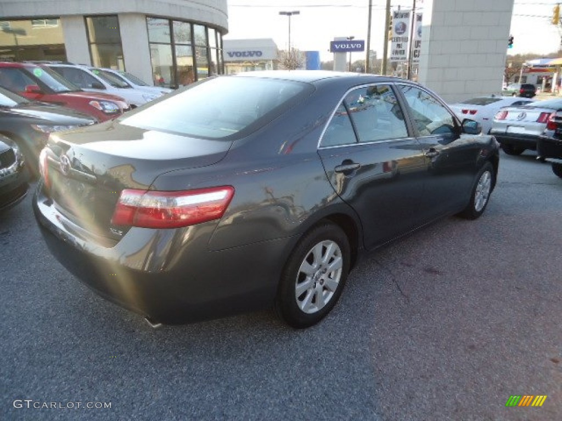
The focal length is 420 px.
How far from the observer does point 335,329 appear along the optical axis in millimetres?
2783

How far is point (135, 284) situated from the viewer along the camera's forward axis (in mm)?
2072

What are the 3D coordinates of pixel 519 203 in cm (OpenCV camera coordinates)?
(319, -9, 568)

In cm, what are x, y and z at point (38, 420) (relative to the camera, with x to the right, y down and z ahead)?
(-115, 100, 201)

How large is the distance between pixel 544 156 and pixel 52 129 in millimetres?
7419

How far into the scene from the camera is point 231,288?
223 cm

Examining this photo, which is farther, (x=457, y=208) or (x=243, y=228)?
(x=457, y=208)

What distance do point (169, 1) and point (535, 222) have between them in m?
19.7

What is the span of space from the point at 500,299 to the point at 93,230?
2879mm

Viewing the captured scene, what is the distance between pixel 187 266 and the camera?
6.72 ft

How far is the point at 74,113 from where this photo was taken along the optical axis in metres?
6.37

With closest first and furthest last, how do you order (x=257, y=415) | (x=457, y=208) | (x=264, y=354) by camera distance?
1. (x=257, y=415)
2. (x=264, y=354)
3. (x=457, y=208)

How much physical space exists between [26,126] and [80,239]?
13.7ft

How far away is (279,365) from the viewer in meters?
2.42

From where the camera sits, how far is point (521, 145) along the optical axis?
8961 millimetres

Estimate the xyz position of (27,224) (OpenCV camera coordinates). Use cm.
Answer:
(-266, 15, 445)

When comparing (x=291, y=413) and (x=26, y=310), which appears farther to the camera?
(x=26, y=310)

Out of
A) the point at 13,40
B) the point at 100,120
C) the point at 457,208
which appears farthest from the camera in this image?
the point at 13,40

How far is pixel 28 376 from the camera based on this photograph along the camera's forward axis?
2283 millimetres

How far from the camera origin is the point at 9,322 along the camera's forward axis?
8.98 ft

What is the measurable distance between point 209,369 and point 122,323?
742mm

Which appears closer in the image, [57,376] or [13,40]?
[57,376]

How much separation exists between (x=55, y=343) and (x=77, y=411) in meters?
0.63
